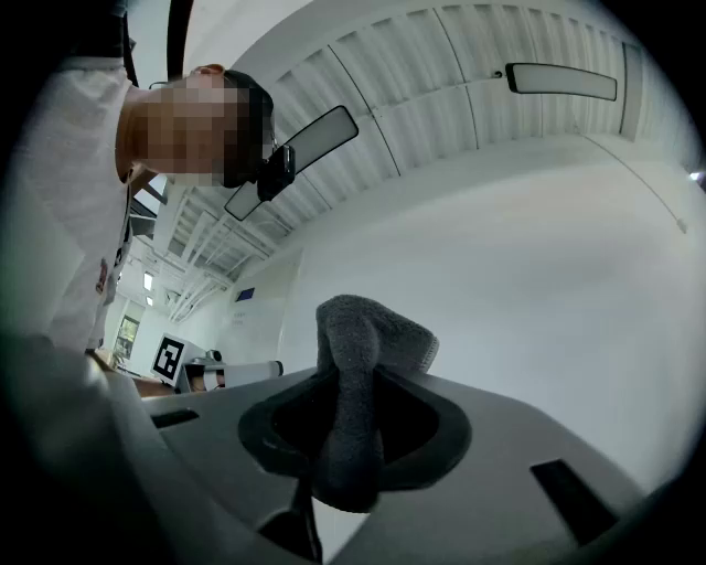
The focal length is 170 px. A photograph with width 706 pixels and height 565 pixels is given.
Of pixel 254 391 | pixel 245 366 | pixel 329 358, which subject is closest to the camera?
pixel 254 391

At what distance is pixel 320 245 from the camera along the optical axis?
1.25 m

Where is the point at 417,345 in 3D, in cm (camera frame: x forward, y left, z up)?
(11.1, -4.5, -4.6)

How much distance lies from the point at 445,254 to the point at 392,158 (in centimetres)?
96.0

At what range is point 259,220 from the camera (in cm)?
146.8

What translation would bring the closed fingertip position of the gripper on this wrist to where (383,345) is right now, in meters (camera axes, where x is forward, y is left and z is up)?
(0.002, -0.026, 0.010)

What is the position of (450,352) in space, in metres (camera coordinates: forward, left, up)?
(0.531, -0.349, -0.257)

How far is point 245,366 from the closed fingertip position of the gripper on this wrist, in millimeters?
156

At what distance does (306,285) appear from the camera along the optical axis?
1.10 meters

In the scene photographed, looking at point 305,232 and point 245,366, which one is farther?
point 305,232

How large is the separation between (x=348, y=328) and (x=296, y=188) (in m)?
1.61

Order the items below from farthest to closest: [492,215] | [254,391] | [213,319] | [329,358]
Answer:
[213,319] → [492,215] → [329,358] → [254,391]

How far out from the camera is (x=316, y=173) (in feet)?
4.10

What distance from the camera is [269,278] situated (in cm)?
134.7

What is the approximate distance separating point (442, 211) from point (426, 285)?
47.5cm

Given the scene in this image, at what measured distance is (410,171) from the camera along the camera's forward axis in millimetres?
1182

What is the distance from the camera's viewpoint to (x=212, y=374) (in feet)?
0.50

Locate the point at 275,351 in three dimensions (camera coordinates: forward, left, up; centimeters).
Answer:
(93.5, 49.4, -43.2)

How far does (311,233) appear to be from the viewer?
1432mm

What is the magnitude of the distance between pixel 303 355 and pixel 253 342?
525mm

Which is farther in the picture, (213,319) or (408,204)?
(213,319)

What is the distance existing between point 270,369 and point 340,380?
0.468ft

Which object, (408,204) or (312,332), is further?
(408,204)

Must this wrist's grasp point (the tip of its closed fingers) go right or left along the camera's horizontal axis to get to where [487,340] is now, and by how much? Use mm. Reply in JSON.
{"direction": "right", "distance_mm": 477}

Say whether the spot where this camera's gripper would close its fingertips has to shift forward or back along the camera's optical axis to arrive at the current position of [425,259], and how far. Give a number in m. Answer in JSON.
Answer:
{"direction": "forward", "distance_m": 0.652}

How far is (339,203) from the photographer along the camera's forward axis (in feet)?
4.86

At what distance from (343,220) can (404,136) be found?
2.644 ft
